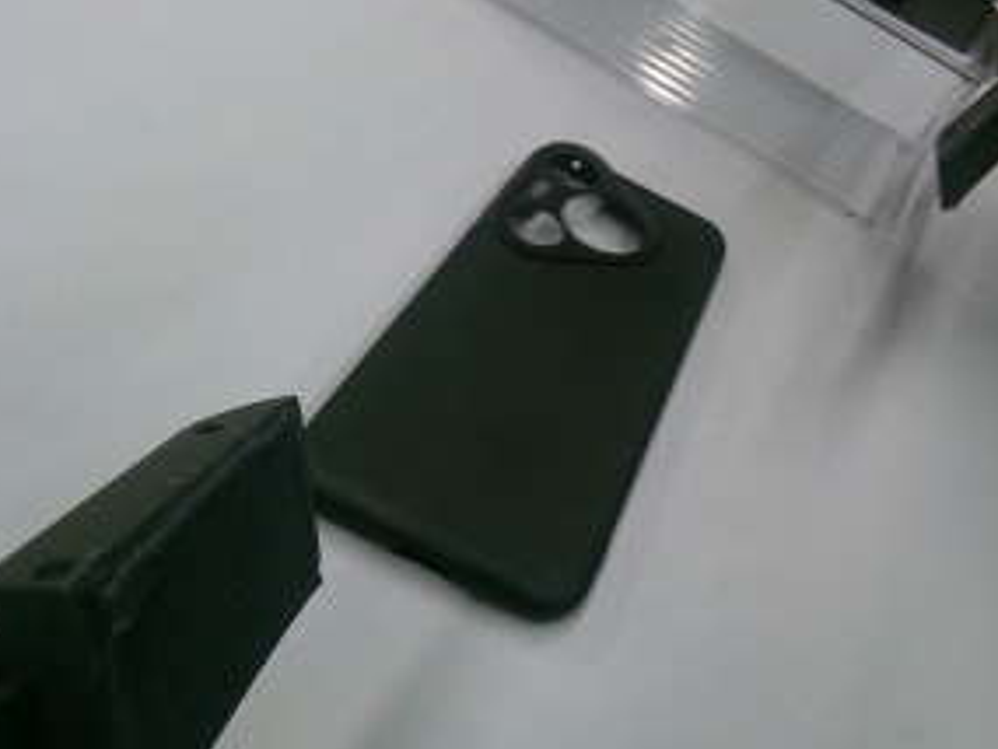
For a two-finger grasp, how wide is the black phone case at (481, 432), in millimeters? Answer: 75 millimeters
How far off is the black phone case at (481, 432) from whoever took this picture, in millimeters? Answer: 194 millimeters
